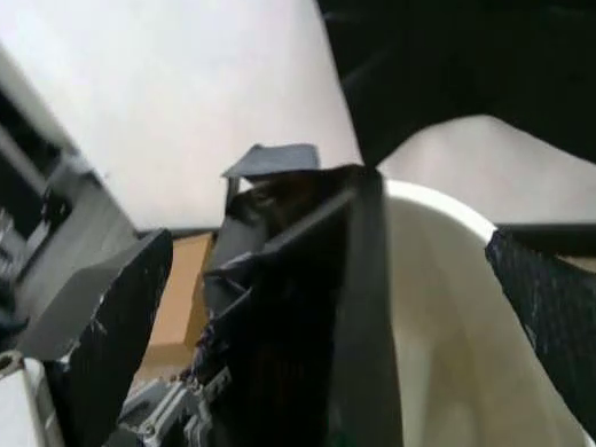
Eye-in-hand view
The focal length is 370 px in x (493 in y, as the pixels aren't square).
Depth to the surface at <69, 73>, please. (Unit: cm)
Approx. 66.1 centimeters
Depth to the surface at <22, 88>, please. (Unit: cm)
Approx. 100.5 centimeters
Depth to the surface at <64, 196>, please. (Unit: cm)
Approx. 120.1 centimeters
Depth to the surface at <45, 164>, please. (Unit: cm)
Approx. 131.6 centimeters
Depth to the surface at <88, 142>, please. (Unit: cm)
Approx. 77.1 centimeters
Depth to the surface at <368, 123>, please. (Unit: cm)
Approx. 46.1 centimeters
